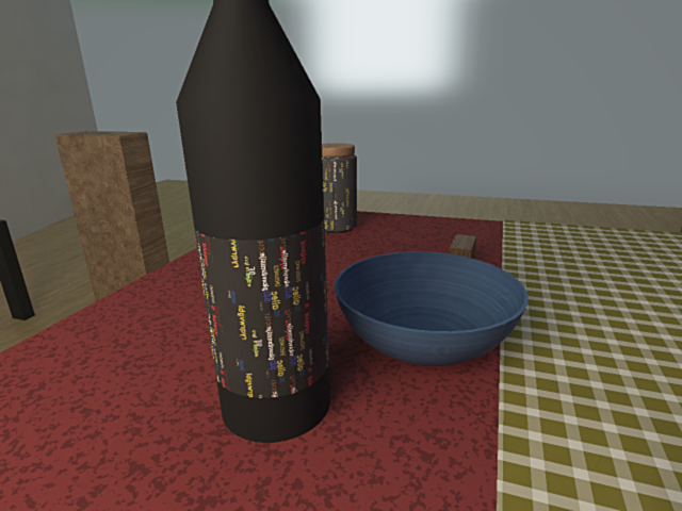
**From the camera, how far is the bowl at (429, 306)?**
Roughly 0.481 metres

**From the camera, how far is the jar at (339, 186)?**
Roughly 0.732 metres

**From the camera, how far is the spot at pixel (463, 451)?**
Roughly 0.303 metres

